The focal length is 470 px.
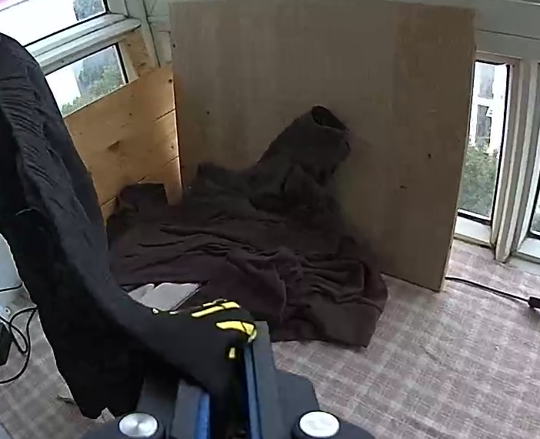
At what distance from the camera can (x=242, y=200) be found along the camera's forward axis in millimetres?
769

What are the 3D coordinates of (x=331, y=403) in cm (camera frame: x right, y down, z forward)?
(7.9, 22.5, 54.9)

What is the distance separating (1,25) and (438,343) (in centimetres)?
85.1

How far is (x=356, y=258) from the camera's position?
67.3cm

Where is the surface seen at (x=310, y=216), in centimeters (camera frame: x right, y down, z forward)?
(6.0, -0.5, 70.7)

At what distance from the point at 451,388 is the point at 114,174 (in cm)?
65.6

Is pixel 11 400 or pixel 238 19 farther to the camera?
pixel 238 19

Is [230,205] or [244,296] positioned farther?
[230,205]

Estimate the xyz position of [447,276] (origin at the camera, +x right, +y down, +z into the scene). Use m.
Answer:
(0.275, 0.089, 0.693)

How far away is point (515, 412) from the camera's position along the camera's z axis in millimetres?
488

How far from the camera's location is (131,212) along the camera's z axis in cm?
83.1

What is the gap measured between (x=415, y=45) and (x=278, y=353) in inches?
17.48

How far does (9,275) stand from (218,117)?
0.475m

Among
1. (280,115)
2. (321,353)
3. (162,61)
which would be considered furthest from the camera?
(162,61)

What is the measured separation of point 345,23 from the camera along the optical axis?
1.964 feet

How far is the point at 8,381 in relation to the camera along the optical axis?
61.8cm

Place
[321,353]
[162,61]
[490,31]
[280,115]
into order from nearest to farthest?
[490,31] < [321,353] < [280,115] < [162,61]

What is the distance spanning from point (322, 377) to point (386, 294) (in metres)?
0.161

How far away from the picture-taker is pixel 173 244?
2.488ft

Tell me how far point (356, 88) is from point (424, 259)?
0.264 m

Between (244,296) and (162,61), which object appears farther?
(162,61)

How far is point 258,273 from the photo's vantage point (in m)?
0.641

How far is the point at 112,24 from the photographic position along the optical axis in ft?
2.637
